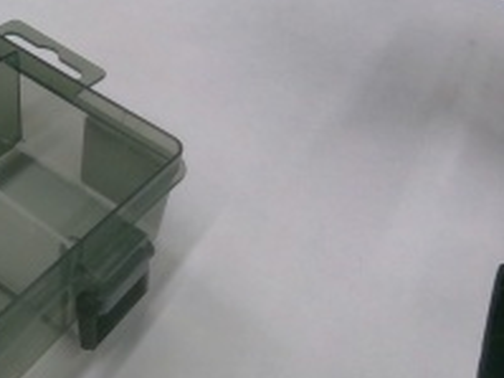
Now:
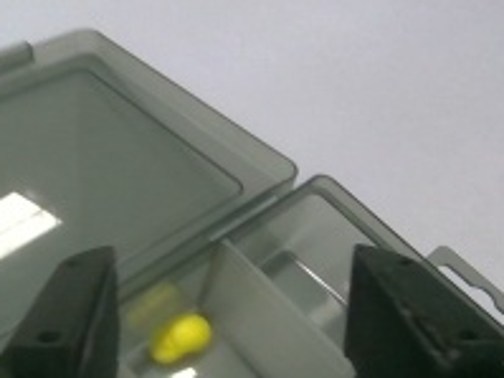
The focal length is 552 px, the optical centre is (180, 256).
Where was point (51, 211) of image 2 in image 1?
out of view
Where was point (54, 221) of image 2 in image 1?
out of view
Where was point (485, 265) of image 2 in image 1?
[119, 70]
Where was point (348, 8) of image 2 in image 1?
out of view
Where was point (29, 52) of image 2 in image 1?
out of view
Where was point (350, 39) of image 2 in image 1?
out of view
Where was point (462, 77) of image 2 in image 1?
out of view
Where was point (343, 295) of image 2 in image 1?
out of view
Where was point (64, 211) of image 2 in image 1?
out of view
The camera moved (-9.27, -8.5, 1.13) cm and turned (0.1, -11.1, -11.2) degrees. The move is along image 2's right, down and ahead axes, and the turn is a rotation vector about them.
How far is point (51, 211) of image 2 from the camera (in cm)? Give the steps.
Same point in image 1: out of view, so can't triangulate
Estimated depth ≈ 21.1 cm
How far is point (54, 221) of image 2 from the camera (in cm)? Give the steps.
Same point in image 1: out of view, so can't triangulate
Estimated depth ≈ 20.8 cm
